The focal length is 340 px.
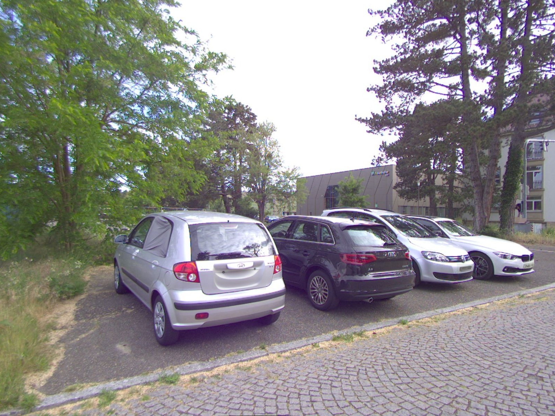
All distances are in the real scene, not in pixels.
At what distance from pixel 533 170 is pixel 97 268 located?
181 ft

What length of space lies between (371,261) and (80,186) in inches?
206

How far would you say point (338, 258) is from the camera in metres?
5.22

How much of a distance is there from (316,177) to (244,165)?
3473cm

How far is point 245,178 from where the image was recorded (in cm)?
4736

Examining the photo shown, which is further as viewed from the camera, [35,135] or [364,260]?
[35,135]

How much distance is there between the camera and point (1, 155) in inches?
255

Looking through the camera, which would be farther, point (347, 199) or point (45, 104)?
point (347, 199)

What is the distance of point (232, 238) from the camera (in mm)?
5365

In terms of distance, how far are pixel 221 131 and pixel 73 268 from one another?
5768 mm

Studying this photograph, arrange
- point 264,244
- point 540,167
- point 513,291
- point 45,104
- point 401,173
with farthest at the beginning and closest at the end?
1. point 401,173
2. point 540,167
3. point 513,291
4. point 45,104
5. point 264,244

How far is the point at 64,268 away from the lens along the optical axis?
20.0ft

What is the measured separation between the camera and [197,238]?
4.14 meters

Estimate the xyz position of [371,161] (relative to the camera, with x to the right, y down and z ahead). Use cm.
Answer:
(621, -299, 2311)

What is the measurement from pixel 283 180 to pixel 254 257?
48335 millimetres

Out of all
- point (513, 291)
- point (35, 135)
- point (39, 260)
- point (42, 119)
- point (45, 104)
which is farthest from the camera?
point (35, 135)

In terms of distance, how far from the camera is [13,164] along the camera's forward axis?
7866mm

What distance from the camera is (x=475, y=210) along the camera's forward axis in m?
21.7

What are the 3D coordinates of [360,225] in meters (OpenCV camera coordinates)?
(1.31, 0.27, 5.53)

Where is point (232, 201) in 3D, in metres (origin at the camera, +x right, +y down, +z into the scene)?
(-6.46, -0.84, 48.52)

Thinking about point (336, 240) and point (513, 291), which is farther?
point (513, 291)

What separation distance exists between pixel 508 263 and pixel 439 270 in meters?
2.56

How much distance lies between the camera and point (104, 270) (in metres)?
7.43
